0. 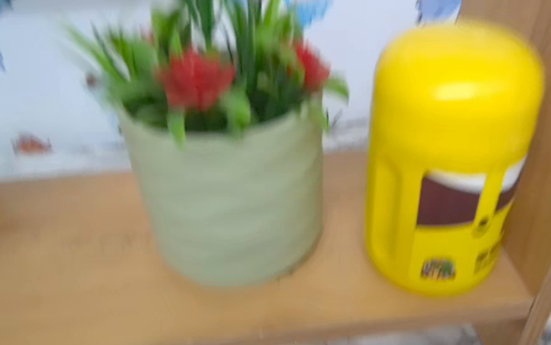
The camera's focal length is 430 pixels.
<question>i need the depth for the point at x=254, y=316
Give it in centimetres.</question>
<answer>23</answer>
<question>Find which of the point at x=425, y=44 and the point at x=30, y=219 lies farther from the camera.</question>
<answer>point at x=30, y=219</answer>
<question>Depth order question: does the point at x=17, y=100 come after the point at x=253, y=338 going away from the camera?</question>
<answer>Yes</answer>
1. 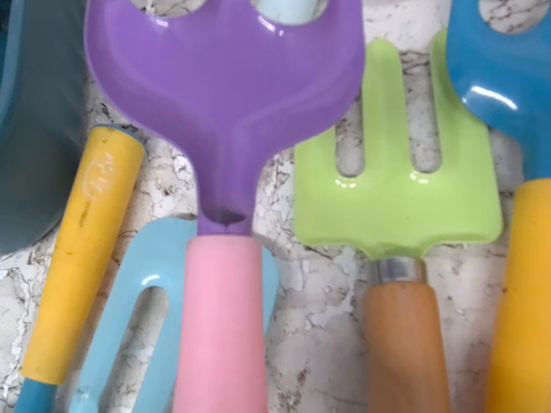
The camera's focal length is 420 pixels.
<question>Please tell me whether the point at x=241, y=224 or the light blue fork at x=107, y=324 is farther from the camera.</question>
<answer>light blue fork at x=107, y=324</answer>
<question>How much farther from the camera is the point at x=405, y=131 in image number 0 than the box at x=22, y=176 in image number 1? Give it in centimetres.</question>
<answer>4</answer>
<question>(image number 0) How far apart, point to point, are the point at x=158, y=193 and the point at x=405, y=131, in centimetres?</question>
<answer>12</answer>
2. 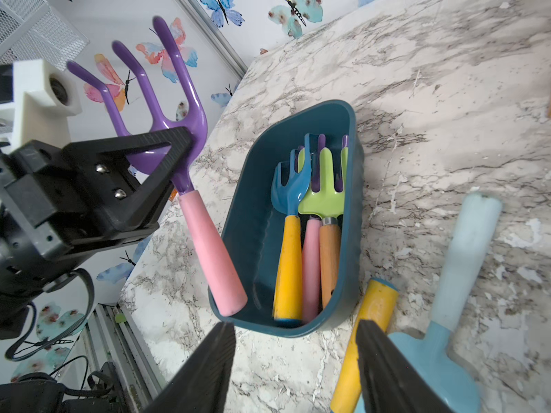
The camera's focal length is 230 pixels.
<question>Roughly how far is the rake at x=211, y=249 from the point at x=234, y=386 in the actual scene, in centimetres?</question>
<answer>19</answer>
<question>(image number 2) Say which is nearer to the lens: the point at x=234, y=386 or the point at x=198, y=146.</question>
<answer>point at x=198, y=146</answer>
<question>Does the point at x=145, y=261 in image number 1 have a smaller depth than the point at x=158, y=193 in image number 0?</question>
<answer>Yes</answer>
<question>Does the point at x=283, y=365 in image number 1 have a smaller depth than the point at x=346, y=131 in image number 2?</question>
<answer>Yes</answer>
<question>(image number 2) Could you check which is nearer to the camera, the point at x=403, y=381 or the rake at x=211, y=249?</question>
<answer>point at x=403, y=381</answer>
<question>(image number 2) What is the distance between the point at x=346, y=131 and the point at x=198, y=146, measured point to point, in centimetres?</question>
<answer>19</answer>
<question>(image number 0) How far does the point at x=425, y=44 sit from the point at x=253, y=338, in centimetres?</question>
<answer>16</answer>
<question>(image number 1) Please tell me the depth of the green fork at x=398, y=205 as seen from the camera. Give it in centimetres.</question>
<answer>16</answer>
